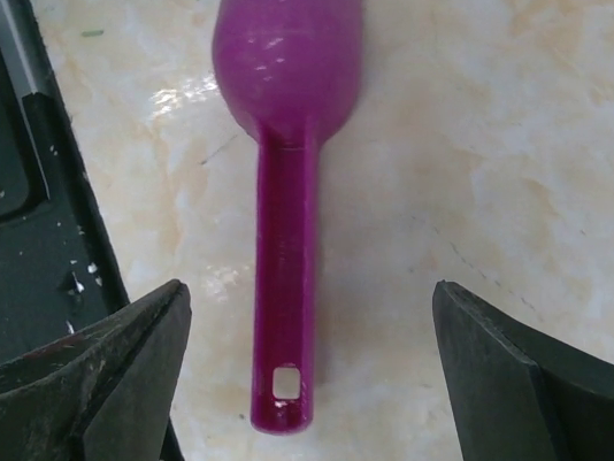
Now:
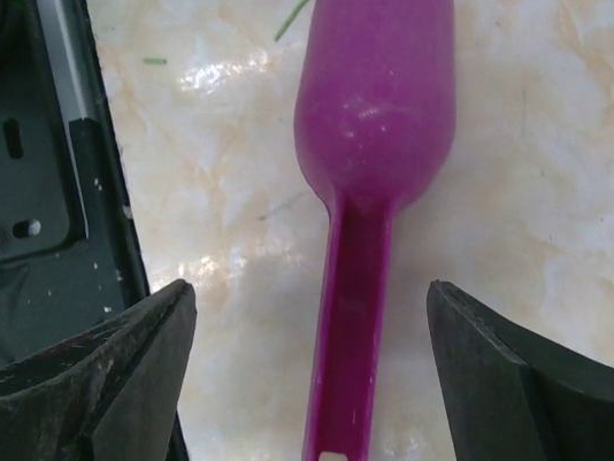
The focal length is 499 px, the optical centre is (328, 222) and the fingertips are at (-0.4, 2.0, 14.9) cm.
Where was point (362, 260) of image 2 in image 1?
[288, 182]
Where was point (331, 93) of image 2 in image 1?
[236, 30]
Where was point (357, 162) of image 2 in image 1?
[266, 89]
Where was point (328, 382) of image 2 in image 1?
[266, 297]
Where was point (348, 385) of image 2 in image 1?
[285, 298]
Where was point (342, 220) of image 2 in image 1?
[266, 149]
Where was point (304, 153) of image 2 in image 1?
[224, 91]
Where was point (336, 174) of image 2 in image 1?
[251, 104]
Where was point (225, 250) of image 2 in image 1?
[173, 195]
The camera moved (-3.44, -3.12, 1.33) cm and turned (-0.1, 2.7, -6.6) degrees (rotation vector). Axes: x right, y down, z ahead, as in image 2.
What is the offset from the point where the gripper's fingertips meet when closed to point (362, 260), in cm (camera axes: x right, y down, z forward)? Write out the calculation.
In image 1: (288, 182)
Lens distortion: small
With the camera's turn undone = (288, 182) rotated by (0.1, -2.7, 6.6) degrees = (269, 175)
Parallax in x = 269 - 362 = -93 px
Pixels from centre = 269 - 328 = -59 px
Depth = (focal length * move right - pixels from centre * move ahead) / parallax = (499 * (-3.44) - (-59) * 1.33) / (-93) = (-1716.56 - (-78.47)) / (-93) = -1638.09 / (-93) = 17.6 cm
Right of the camera = (x - centre x) * depth / focal length = (362 - 328) * 17.6 / 499 = 1.2 cm
Down from the camera = (y - centre y) * depth / focal length = (260 - 222) * 17.6 / 499 = 1.3 cm
From the fingertips = (right, down, depth) - fingertips = (1.2, 1.3, 17.6) - (-0.4, 2.0, 14.9) = (1.6, -0.7, 2.7) cm
Between the fingers? no
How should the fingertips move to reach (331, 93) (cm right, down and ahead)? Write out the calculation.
In image 1: (236, 30)
Lens distortion: small
With the camera's turn undone = (236, 30) rotated by (0.1, -2.7, 6.6) degrees = (234, 17)
Parallax in x = 234 - 331 = -97 px
Pixels from centre = 234 - 328 = -94 px
Depth = (focal length * move right - pixels from centre * move ahead) / parallax = (499 * (-3.44) - (-94) * 1.33) / (-97) = (-1716.56 - (-125.02)) / (-97) = -1591.54 / (-97) = 16.4 cm
Right of the camera = (x - centre x) * depth / focal length = (331 - 328) * 16.4 / 499 = 0.1 cm
Down from the camera = (y - centre y) * depth / focal length = (93 - 222) * 16.4 / 499 = -4.2 cm
From the fingertips = (right, down, depth) - fingertips = (0.1, -4.2, 16.4) - (-0.4, 2.0, 14.9) = (0.5, -6.2, 1.5) cm
Between the fingers? no
